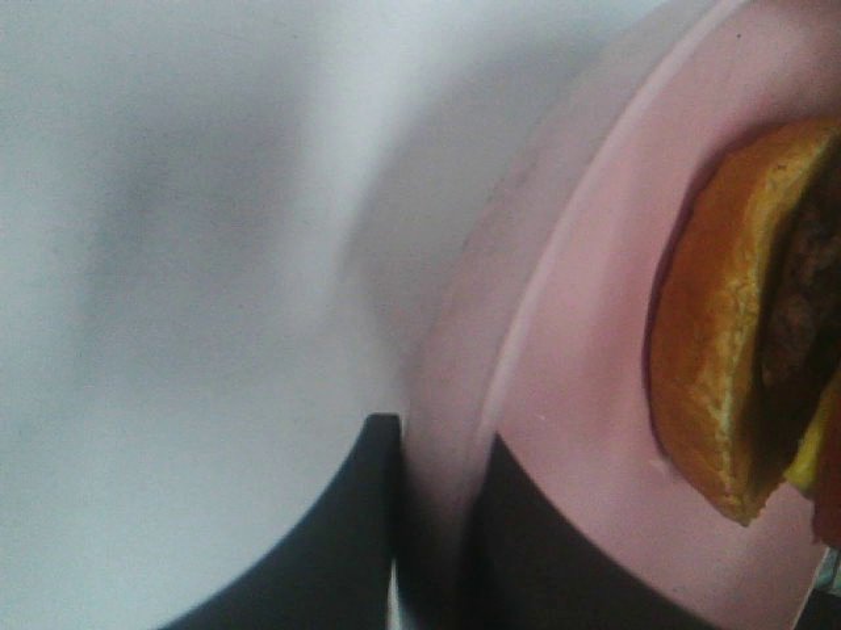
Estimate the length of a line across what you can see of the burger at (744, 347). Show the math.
True span ≈ 8.7 cm
Edges: (744, 145), (744, 525)
Span in pixels = 525 - 145 = 380 px
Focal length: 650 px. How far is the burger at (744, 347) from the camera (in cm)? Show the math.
Depth = focal length × true span / span in pixels = 650 × 8.7 / 380 = 14.9 cm
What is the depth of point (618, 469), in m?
0.161
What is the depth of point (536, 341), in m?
0.135
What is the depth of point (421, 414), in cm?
9.7
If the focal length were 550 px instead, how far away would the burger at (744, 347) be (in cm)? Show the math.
Depth = focal length × true span / span in pixels = 550 × 8.7 / 380 = 12.6 cm
